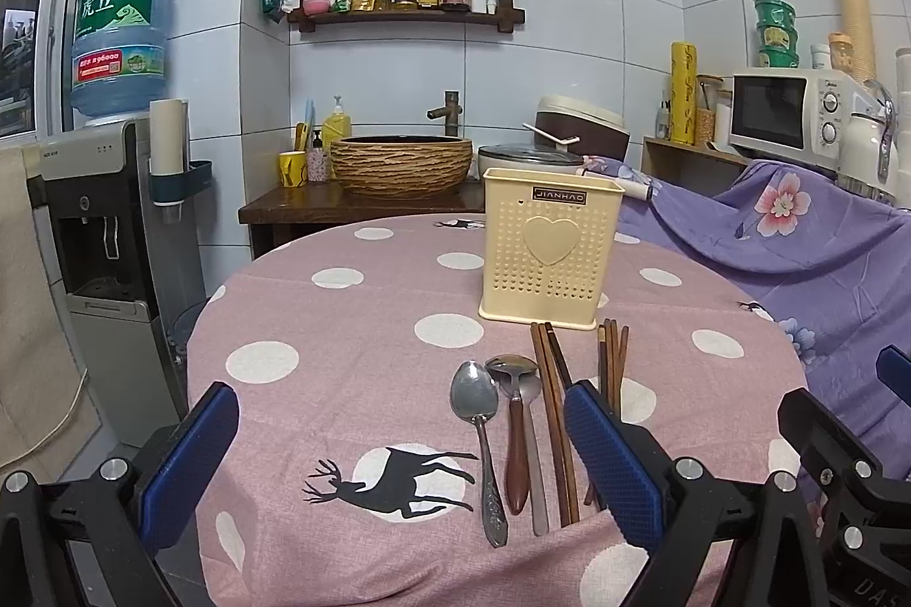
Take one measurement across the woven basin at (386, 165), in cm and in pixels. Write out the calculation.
Actual span ≈ 34.5 cm
Opposite edges: (333, 166), (469, 166)
Apparent span = 469 − 333 = 136 px
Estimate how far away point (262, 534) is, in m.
0.185
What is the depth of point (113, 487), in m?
0.056
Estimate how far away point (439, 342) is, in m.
0.388
